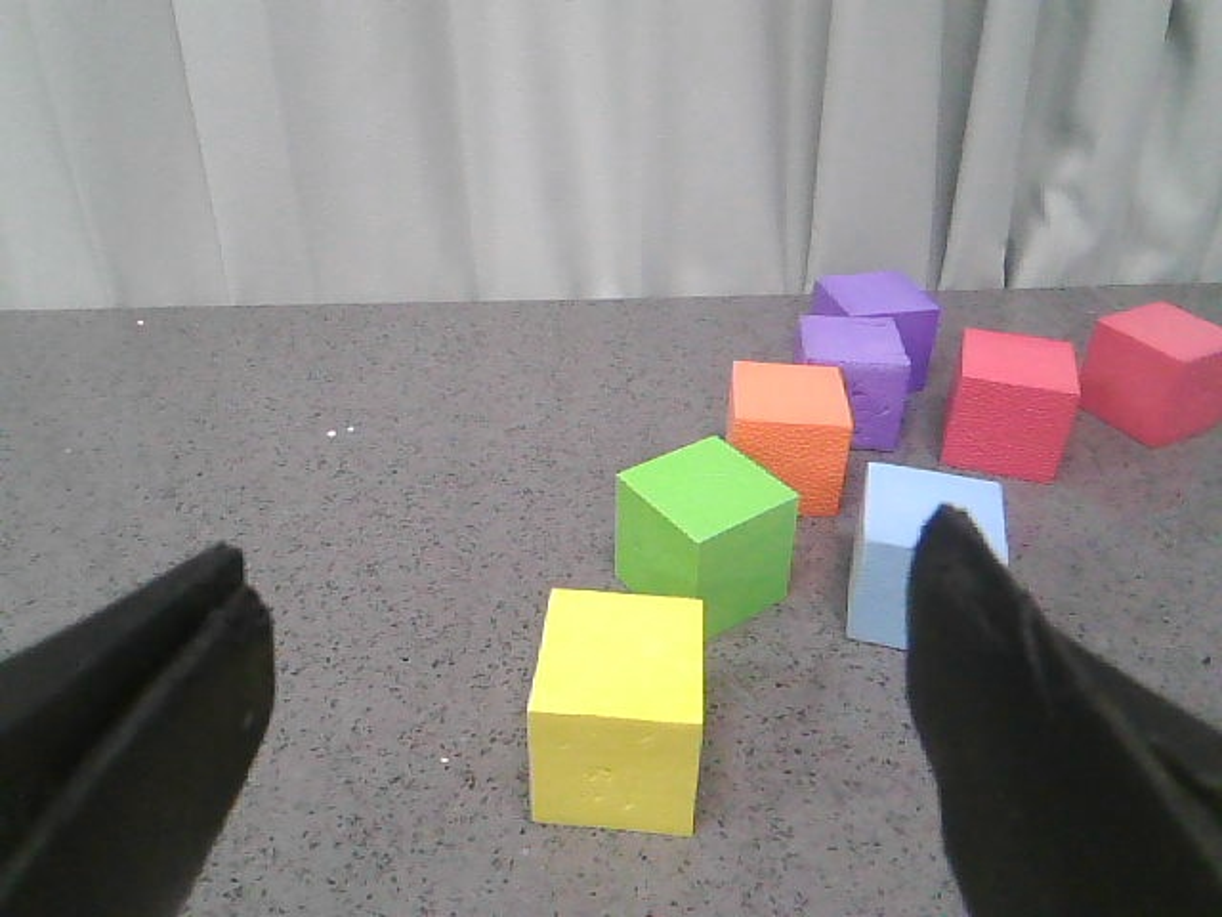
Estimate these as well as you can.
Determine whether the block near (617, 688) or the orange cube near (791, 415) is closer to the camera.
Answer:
the block
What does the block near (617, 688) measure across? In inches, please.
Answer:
about 2.3 inches
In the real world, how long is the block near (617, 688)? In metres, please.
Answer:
about 0.084 metres
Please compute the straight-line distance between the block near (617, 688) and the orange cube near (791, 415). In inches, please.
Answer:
about 8.0 inches
